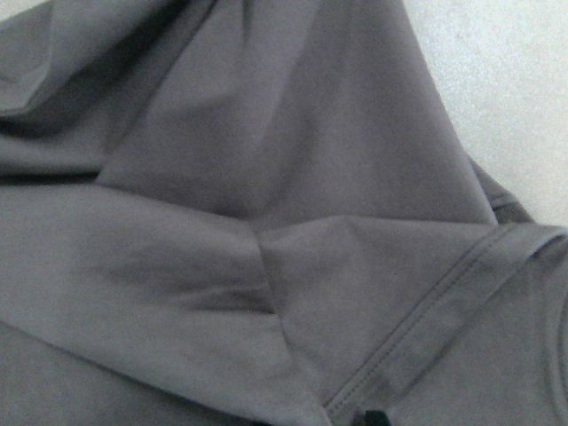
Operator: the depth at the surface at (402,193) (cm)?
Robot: 16.0cm.
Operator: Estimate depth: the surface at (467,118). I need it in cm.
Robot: 17.2cm.
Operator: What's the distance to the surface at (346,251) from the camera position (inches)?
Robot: 6.4in.
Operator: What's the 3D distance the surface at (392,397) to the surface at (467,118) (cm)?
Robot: 11.6cm.
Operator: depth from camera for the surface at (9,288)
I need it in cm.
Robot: 15.2cm.
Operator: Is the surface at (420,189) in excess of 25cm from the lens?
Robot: No.
